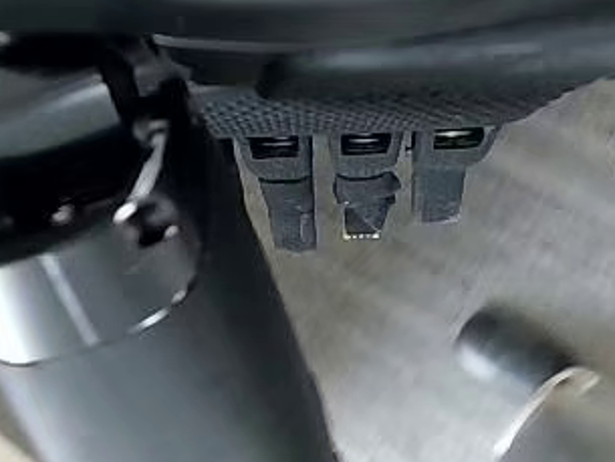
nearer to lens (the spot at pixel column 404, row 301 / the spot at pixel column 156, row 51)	The spot at pixel column 156, row 51
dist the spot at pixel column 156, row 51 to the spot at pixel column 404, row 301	57.6 cm
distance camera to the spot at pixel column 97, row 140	6.8 cm
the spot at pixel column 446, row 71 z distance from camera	6.5 cm
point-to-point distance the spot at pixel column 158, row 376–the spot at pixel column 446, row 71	4.9 cm
